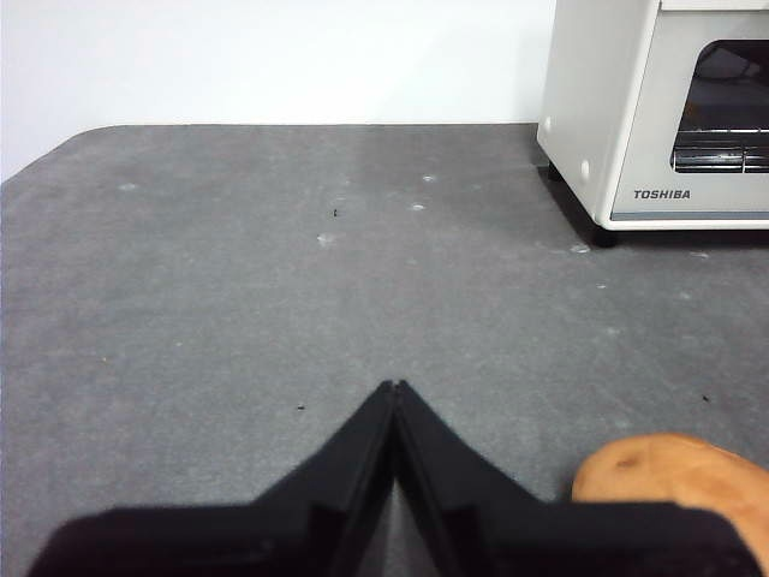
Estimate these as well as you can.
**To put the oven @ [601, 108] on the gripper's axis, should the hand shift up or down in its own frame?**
Up

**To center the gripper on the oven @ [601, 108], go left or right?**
Right

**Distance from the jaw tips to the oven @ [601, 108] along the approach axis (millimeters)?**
320 mm

